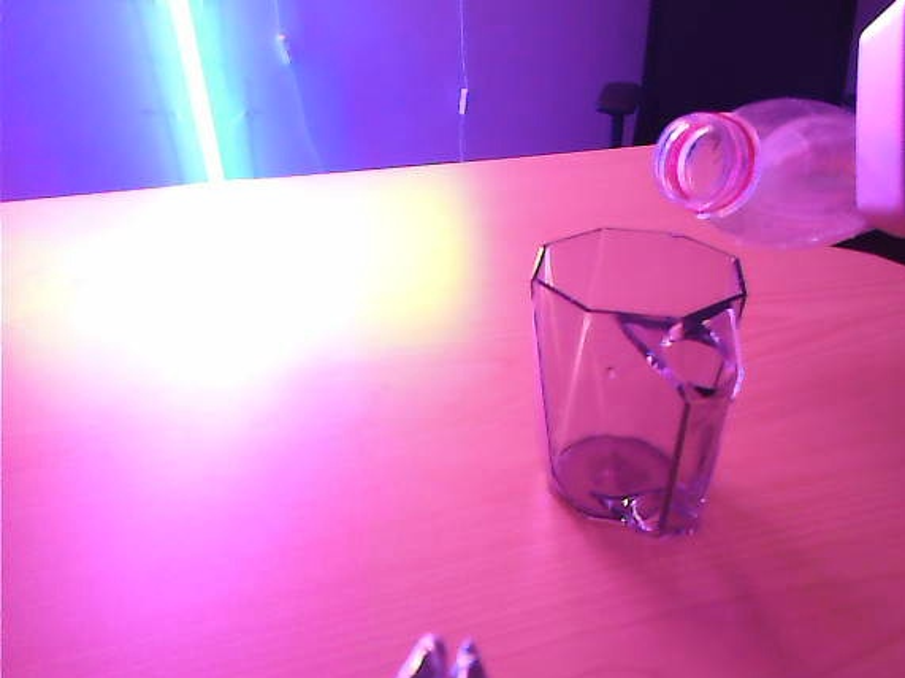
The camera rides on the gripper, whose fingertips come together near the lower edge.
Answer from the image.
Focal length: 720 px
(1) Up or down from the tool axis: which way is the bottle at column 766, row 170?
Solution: Up
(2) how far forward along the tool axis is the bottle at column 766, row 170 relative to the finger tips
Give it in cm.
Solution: 19.8 centimeters
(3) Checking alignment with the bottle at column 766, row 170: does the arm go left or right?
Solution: Right
